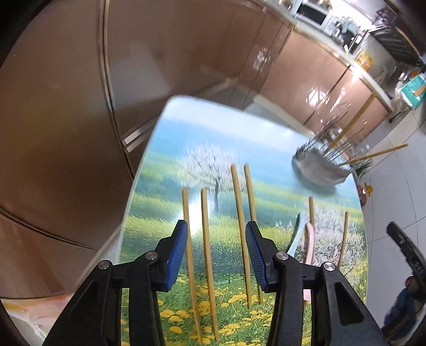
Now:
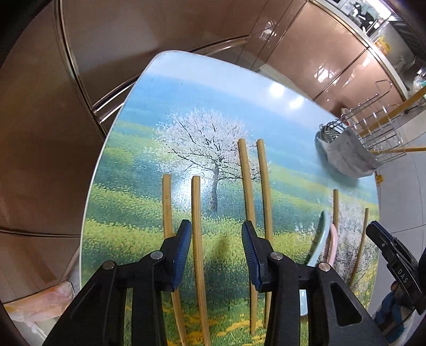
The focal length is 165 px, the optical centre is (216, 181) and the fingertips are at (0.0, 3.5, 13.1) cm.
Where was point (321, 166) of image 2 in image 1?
[297, 180]
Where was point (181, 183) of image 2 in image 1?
[194, 193]
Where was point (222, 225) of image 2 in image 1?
[221, 219]
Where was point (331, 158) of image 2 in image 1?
[305, 174]
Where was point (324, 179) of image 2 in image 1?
[300, 189]
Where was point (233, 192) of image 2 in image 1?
[228, 199]
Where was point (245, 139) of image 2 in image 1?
[235, 164]
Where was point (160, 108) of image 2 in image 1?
[177, 143]
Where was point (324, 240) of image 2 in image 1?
[300, 234]
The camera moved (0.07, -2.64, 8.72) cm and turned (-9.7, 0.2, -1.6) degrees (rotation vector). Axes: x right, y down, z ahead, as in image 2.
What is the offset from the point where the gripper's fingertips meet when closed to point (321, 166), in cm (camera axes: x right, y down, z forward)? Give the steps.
In image 1: (297, 180)
Lens distortion: too large to triangulate
Estimated depth ≈ 22.6 cm
Right of the camera ≈ 17.0 cm
Down from the camera ≈ -2.4 cm
Offset = (right, down, depth) - fingertips = (17.0, -2.4, 22.6) - (0.0, 3.5, 13.1) = (17.0, -5.9, 9.5) cm
Between the fingers? no
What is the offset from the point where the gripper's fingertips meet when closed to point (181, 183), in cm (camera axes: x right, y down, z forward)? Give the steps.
In image 1: (194, 193)
Lens distortion: small
Without the rotation = (194, 193) rotated by (9.7, -0.2, 1.6) degrees = (193, 164)
Disparity in y = 164 - 183 = -19 px
Pixels from centre = 164 - 181 = -17 px
Depth = (focal length * move down - pixels from centre * move ahead) / disparity = (165 * (-2.64) - (-17) * 8.72) / (-19) = (-435.6 - (-148.24)) / (-19) = -287.36 / (-19) = 15.1 cm
Right of the camera = (x - centre x) * depth / focal length = (181 - 216) * 15.1 / 165 = -3.2 cm
Down from the camera = (y - centre y) * depth / focal length = (183 - 181) * 15.1 / 165 = 0.2 cm
Offset = (right, down, depth) - fingertips = (-3.2, 0.2, 15.1) - (0.0, 3.5, 13.1) = (-3.2, -3.3, 2.0) cm
Between the fingers? no
